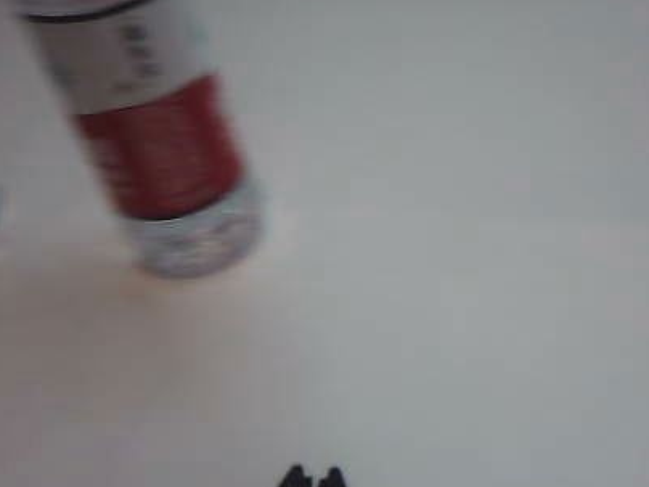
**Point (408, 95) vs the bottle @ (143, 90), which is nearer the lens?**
The bottle @ (143, 90), by the look of it.

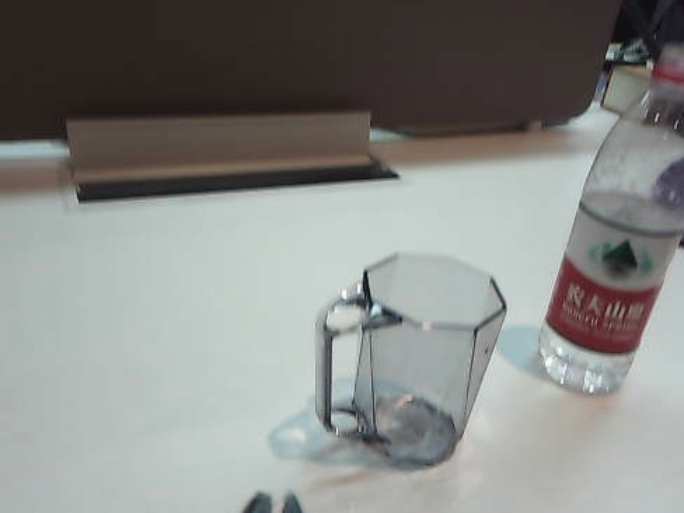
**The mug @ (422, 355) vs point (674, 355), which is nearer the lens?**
The mug @ (422, 355), by the look of it.

